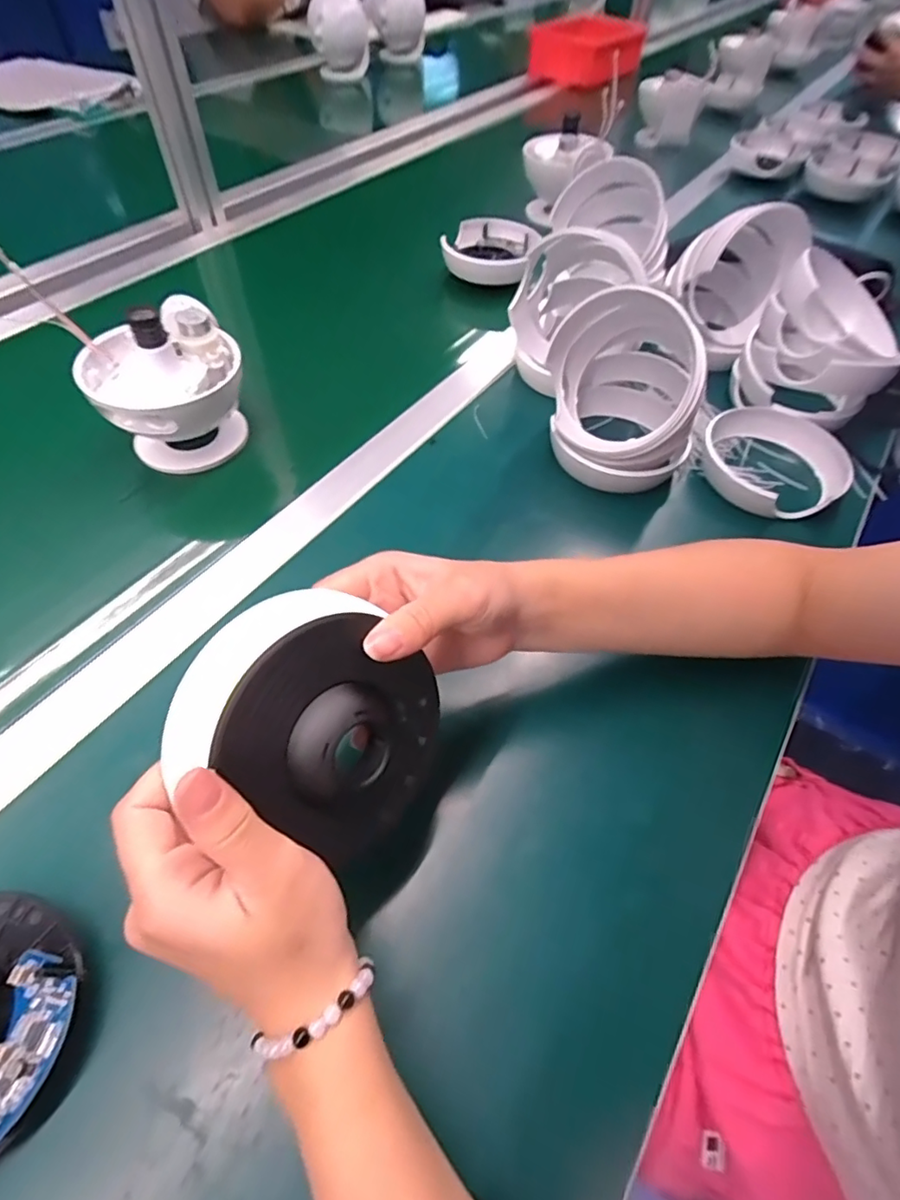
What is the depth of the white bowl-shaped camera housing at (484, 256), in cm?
66.9
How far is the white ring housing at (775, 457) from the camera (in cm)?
47.4
